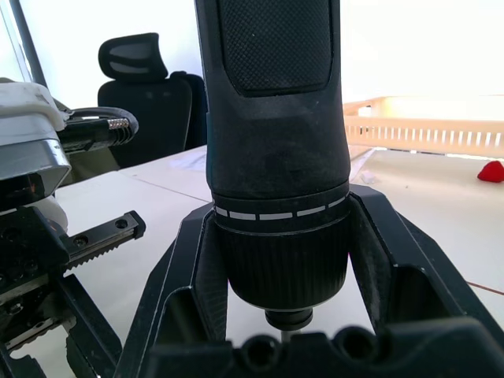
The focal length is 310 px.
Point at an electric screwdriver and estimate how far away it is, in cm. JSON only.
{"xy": [279, 159], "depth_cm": 6.9}
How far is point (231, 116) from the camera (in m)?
0.069
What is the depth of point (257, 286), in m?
0.080
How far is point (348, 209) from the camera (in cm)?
8.0
